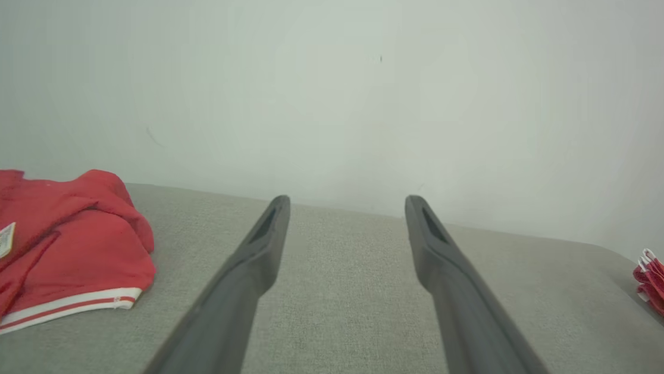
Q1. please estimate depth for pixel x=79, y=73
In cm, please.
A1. Approx. 48.1 cm.

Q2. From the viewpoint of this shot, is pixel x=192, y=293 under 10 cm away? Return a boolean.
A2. False

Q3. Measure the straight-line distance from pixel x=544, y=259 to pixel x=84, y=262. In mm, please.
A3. Approx. 580 mm.

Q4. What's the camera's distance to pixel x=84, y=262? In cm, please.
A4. Approx. 23.1 cm.

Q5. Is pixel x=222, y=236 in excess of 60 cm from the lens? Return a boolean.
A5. False

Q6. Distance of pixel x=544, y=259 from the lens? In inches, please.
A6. Approx. 17.7 in.

